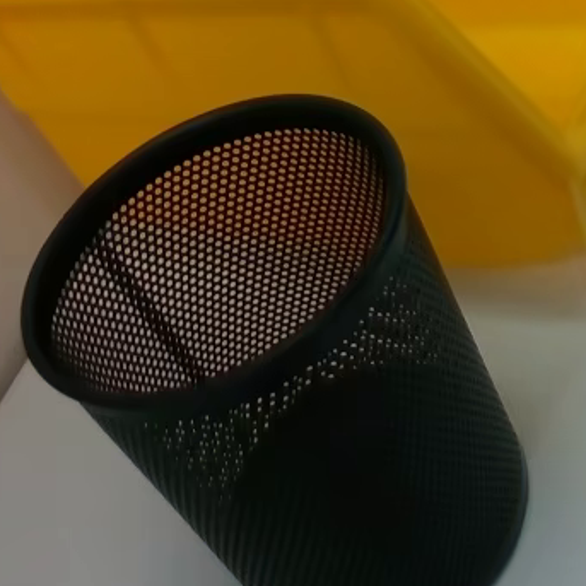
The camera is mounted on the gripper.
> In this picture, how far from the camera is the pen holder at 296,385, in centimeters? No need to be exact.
18 cm.
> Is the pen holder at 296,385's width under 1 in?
No.
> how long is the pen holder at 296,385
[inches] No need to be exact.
5 in.
